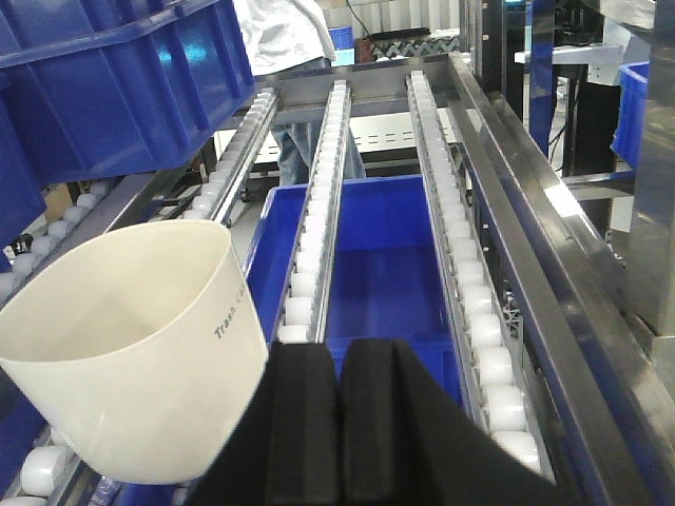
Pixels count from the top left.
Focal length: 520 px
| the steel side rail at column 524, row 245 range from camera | 49.0 centimeters |
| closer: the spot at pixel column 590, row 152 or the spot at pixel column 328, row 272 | the spot at pixel column 328, row 272 |
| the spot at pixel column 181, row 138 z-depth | 65.2 centimeters |
